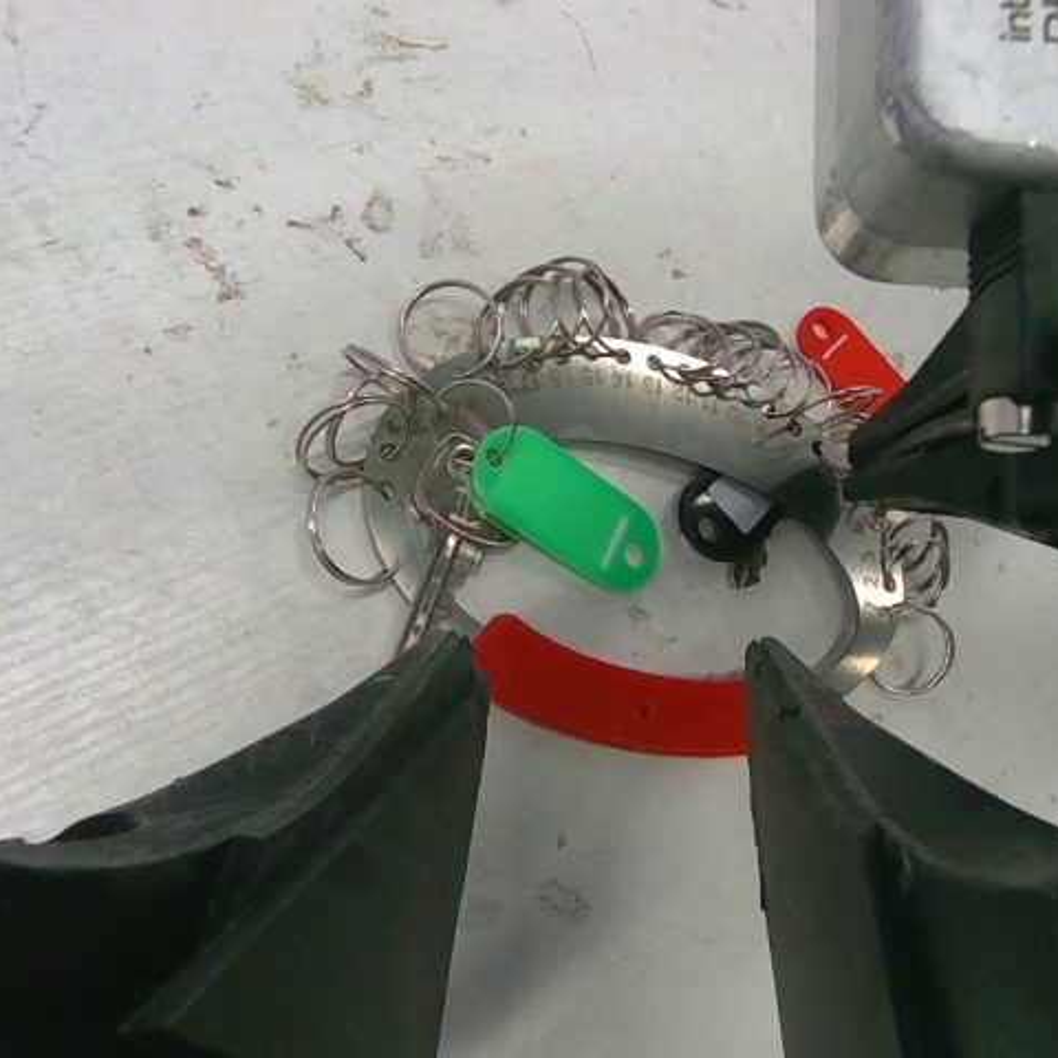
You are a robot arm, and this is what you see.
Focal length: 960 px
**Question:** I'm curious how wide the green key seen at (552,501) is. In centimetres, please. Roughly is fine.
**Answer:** 2 cm

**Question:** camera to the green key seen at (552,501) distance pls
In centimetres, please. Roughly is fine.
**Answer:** 21 cm

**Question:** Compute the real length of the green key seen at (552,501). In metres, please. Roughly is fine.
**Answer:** 0.05 m

